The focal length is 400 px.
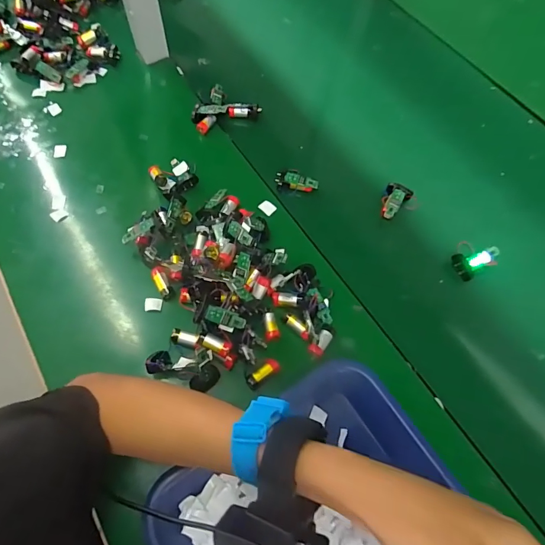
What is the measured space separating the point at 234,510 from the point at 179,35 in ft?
2.25

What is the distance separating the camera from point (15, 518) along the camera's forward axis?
0.22m

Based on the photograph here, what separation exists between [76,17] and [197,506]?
2.416ft

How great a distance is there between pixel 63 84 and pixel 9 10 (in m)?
0.22

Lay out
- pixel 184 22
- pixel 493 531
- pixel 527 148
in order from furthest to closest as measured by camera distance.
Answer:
pixel 184 22, pixel 527 148, pixel 493 531

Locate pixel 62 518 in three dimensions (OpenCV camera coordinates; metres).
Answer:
(-0.146, 0.169, 0.275)

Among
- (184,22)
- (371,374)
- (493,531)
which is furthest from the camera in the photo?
(184,22)

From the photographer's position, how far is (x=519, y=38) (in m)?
0.68

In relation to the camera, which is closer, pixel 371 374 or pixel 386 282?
pixel 371 374

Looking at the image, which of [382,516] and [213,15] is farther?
[213,15]

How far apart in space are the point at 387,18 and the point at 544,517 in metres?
0.92

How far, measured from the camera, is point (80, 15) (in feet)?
2.09

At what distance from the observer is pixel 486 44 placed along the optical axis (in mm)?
679

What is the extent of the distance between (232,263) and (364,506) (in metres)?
0.26

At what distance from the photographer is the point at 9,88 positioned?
56.3 cm

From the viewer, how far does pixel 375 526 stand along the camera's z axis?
0.778 ft

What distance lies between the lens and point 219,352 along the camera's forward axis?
41.3 centimetres

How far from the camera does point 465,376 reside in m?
0.93

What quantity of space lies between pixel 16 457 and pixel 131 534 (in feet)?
0.61

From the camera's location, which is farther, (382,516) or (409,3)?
(409,3)

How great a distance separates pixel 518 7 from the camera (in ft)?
2.31

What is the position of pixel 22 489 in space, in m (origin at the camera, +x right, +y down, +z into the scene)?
(-0.147, 0.127, 0.230)

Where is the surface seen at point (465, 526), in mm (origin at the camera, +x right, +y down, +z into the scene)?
(98, 131, 227)
